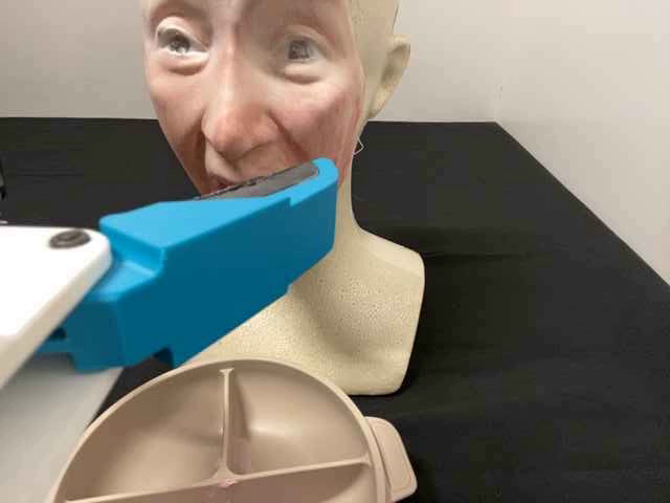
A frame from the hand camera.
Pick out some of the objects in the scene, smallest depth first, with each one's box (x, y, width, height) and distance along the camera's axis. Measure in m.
1. mannequin head: [142, 0, 267, 193]; 0.202 m
2. beige divided plate: [50, 360, 367, 143]; 0.293 m

